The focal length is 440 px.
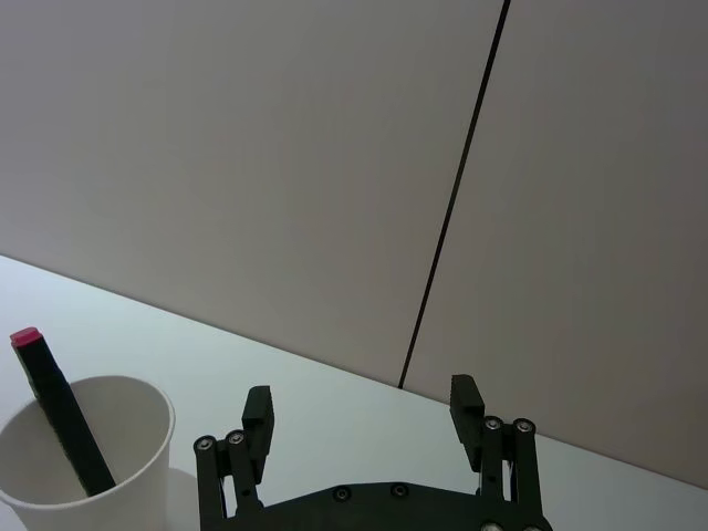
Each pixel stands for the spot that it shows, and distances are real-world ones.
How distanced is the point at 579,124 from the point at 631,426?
28.2cm

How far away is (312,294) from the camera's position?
1.472 ft

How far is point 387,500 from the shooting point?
112 millimetres

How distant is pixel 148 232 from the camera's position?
48.3 cm

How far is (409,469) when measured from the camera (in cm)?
38.8

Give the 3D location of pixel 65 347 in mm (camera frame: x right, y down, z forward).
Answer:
(-301, 86, 455)

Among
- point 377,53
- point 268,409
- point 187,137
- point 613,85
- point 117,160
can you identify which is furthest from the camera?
point 117,160

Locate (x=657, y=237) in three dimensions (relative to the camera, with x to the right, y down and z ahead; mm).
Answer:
(226, -21, 318)

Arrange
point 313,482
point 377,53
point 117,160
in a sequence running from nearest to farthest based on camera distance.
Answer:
point 377,53 < point 313,482 < point 117,160

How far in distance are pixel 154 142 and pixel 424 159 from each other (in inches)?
10.45

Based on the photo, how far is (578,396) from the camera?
0.401 meters

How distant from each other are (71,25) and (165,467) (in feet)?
1.292

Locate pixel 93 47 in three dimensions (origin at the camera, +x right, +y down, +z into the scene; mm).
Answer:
(-237, -202, 397)

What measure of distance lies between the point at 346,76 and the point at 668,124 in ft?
0.744

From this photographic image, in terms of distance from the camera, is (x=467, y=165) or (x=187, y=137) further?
(x=187, y=137)

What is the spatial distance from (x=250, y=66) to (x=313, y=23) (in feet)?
0.216

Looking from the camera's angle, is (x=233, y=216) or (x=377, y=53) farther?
(x=233, y=216)

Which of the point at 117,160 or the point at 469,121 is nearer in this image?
the point at 469,121

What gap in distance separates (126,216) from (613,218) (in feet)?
1.554

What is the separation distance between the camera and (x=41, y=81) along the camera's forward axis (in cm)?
43.1

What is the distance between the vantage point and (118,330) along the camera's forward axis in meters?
0.489

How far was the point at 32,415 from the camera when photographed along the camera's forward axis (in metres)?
0.248

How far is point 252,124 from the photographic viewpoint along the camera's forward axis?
384mm
